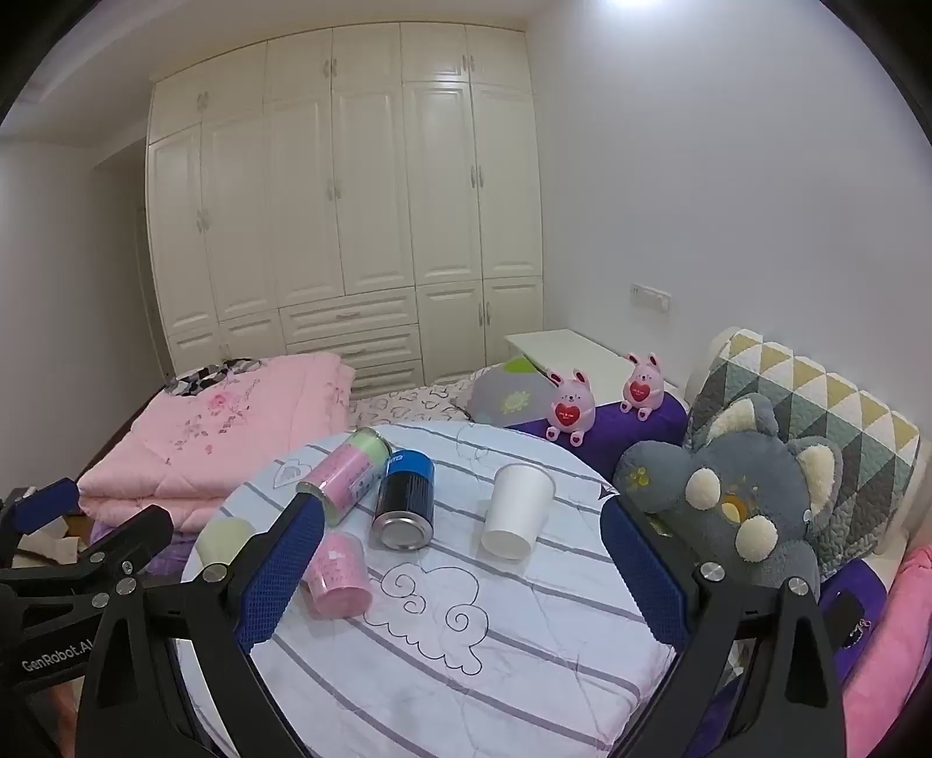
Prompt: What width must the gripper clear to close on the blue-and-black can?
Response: Roughly 2.3 inches

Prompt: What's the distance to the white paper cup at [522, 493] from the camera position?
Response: Roughly 14.0 inches

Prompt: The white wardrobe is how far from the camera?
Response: Roughly 63.8 inches

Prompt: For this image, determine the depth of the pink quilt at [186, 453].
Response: Roughly 31.7 inches

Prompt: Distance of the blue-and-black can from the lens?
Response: Roughly 13.6 inches

